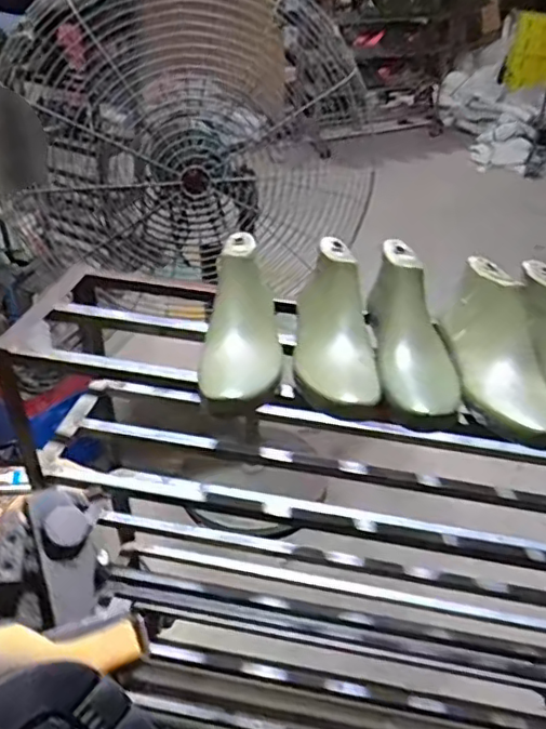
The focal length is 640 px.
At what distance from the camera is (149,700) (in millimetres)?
1277

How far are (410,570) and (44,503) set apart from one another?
75.9 centimetres

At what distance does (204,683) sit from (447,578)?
2.097ft

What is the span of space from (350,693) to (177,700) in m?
0.412

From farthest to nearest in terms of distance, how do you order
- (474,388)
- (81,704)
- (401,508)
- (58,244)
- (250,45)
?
(58,244) → (250,45) → (401,508) → (474,388) → (81,704)

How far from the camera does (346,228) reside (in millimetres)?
1420

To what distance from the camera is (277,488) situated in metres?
1.164

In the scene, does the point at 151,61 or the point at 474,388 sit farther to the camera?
the point at 151,61

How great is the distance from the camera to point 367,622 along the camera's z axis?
0.983 m

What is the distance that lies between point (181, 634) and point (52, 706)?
51.75 inches

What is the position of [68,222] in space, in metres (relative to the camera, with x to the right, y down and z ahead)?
(-0.724, -0.504, 2.308)

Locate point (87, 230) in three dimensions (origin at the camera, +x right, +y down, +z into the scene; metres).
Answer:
(-0.657, -0.472, 2.299)

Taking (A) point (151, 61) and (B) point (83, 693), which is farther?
(A) point (151, 61)

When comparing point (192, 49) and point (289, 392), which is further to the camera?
point (192, 49)

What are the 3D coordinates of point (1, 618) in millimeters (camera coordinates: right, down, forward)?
(-177, 166, 421)

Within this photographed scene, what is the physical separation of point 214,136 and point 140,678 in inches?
44.54

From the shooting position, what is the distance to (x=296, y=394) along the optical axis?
2.423 feet

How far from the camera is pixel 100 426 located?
0.989 metres

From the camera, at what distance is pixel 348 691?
112.1 centimetres

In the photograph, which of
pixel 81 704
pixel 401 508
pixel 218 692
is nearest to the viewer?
pixel 81 704

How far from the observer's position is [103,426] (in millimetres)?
990

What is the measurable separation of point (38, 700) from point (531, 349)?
607 mm

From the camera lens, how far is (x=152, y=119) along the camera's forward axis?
129.0 centimetres
